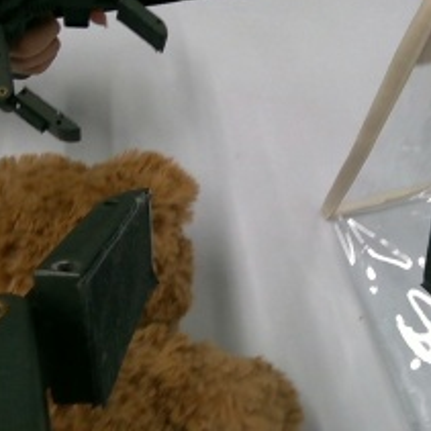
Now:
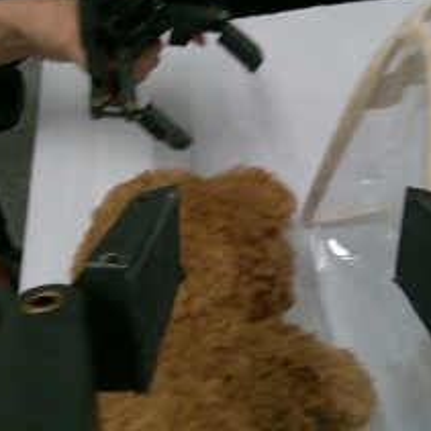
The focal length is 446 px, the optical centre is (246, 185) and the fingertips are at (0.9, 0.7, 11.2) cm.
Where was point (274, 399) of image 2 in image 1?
[131, 428]
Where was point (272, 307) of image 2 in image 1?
[154, 313]
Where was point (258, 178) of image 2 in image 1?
[149, 163]
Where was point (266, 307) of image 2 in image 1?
[147, 313]
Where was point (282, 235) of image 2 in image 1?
[175, 228]
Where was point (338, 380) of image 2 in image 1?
[230, 398]
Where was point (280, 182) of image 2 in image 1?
[178, 167]
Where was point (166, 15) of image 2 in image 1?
out of view
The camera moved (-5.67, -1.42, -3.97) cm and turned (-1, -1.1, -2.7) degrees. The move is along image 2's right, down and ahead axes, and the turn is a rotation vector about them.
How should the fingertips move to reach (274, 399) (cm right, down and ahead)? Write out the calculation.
Match in image 1: (131, 428)
Lens distortion: small
Without the rotation = (131, 428) rotated by (1, 1.1, 2.7) degrees = (130, 411)
Shift in x = 130 - 274 = -144 px
Pixels from centre = 130 - 246 = -116 px
Depth = (focal length * move right - pixels from centre * move ahead) / shift = (446 * (-5.67) - (-116) * (-3.97)) / (-144) = (-2528.82 - 460.52) / (-144) = -2989.34 / (-144) = 20.8 cm
Right of the camera = (x - centre x) * depth / focal length = (274 - 246) * 20.8 / 446 = 1.3 cm
Down from the camera = (y - centre y) * depth / focal length = (399 - 185) * 20.8 / 446 = 10.0 cm
Offset = (right, down, depth) - fingertips = (1.3, 10.0, 20.8) - (0.9, 0.7, 11.2) = (0.4, 9.3, 9.6) cm
Between the fingers? no
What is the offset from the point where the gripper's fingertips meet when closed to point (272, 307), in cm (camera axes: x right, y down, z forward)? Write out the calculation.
Match in image 1: (154, 313)
Lens distortion: small
Without the rotation = (154, 313) rotated by (1, 1.1, 2.7) degrees = (158, 300)
Shift in x = 158 - 272 = -114 px
Pixels from centre = 158 - 246 = -88 px
Depth = (focal length * move right - pixels from centre * move ahead) / shift = (446 * (-5.67) - (-88) * (-3.97)) / (-114) = (-2528.82 - 349.36) / (-114) = -2878.18 / (-114) = 25.2 cm
Right of the camera = (x - centre x) * depth / focal length = (272 - 246) * 25.2 / 446 = 1.5 cm
Down from the camera = (y - centre y) * depth / focal length = (307 - 185) * 25.2 / 446 = 6.9 cm
Offset = (right, down, depth) - fingertips = (1.5, 6.9, 25.2) - (0.9, 0.7, 11.2) = (0.6, 6.2, 14.0) cm
Between the fingers? no
